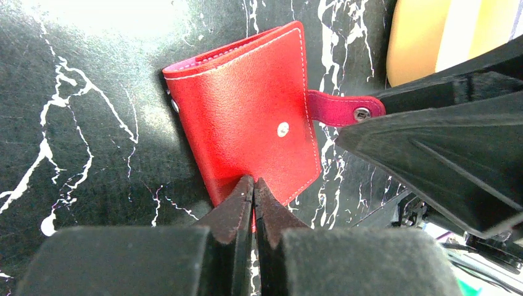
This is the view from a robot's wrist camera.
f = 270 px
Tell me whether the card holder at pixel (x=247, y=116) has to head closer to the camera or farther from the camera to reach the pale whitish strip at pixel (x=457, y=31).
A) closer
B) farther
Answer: B) farther
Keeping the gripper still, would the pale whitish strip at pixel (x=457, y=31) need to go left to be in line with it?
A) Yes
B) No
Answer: A) Yes
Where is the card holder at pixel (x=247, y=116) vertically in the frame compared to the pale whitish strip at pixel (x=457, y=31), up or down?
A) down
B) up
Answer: A) down
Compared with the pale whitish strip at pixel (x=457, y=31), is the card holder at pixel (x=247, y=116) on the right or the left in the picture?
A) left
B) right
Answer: A) left
